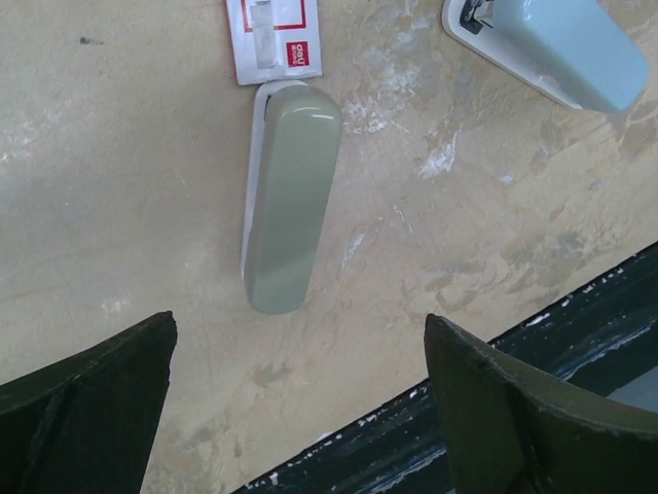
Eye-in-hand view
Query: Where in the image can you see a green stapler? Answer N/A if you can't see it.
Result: [290, 196]
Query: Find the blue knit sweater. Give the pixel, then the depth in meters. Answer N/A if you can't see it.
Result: N/A
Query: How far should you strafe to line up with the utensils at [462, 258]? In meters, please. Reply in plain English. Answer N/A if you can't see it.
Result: N/A
